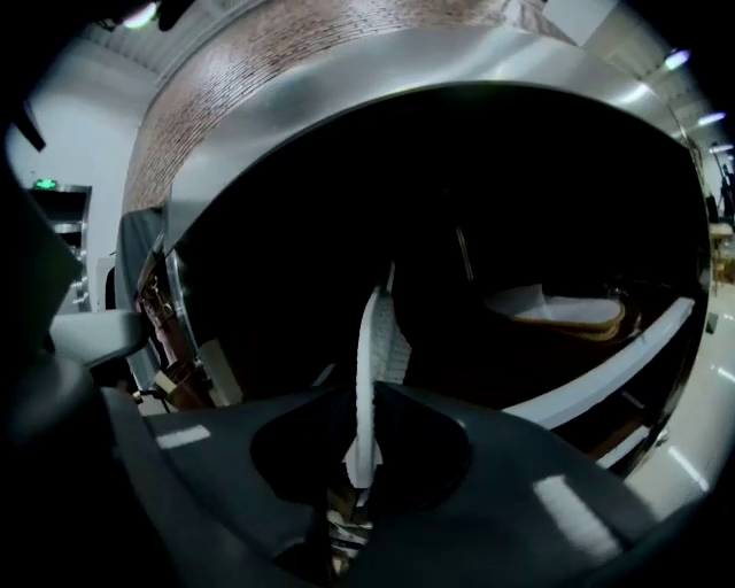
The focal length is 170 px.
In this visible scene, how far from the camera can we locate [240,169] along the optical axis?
7.6 cm

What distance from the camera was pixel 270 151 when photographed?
0.071 meters

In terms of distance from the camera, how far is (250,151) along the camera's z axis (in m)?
0.071

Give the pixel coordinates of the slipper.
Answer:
(372,346)

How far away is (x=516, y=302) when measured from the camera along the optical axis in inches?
9.54
